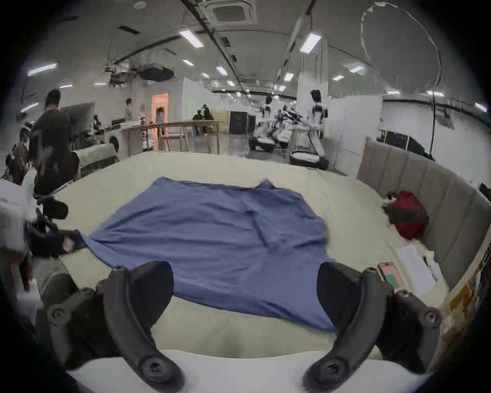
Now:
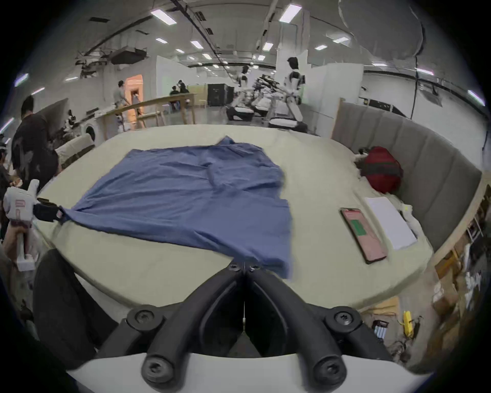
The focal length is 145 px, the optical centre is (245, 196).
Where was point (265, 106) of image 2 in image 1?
[286, 137]
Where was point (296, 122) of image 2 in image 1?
[318, 157]
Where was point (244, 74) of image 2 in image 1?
[267, 105]
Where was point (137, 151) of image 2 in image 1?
[166, 180]
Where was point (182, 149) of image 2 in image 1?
[217, 187]
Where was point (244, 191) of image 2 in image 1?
[295, 249]
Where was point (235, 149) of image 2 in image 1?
[277, 196]
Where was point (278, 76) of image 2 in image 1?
[300, 108]
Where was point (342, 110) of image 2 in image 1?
[367, 150]
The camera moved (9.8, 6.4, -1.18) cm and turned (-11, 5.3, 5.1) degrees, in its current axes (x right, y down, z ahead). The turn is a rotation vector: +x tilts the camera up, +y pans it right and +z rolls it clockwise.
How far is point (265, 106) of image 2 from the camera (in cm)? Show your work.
In image 1: (286, 137)
Lens distortion: too large to triangulate
Depth ≈ 422.6 cm
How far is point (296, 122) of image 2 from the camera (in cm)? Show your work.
In image 1: (318, 157)
Lens distortion: too large to triangulate
Depth ≈ 222.9 cm
